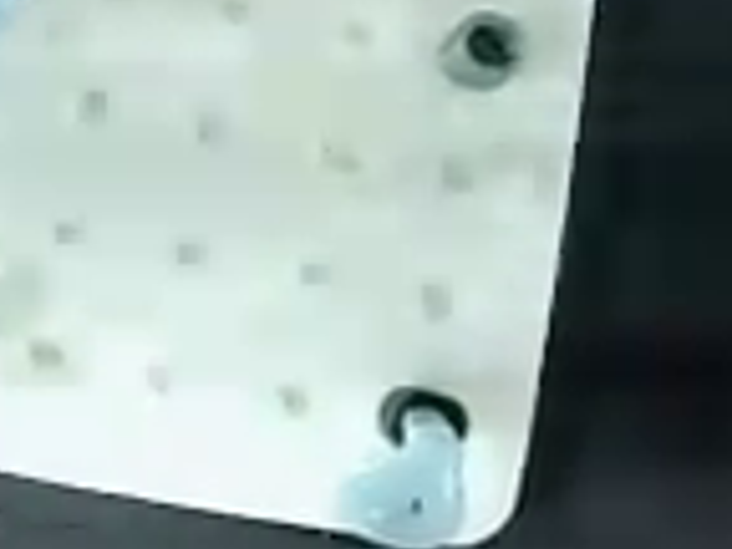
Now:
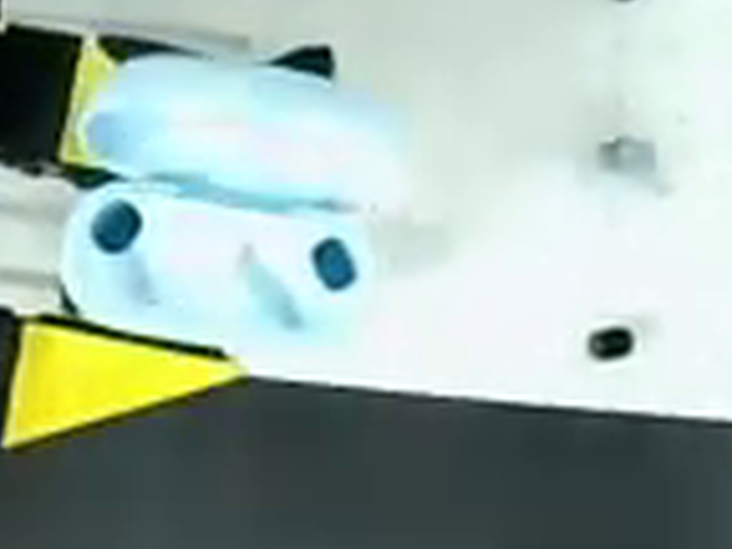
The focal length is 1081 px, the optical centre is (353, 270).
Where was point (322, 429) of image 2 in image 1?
out of view
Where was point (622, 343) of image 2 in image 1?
out of view
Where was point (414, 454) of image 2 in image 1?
out of view
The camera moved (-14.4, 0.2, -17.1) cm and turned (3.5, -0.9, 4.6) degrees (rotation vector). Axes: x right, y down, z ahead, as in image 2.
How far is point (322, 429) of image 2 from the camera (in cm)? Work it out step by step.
In image 1: out of view, so can't triangulate
Depth by eye ≈ 32.1 cm
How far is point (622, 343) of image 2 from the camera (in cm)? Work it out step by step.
In image 1: out of view, so can't triangulate
Depth by eye ≈ 32.5 cm
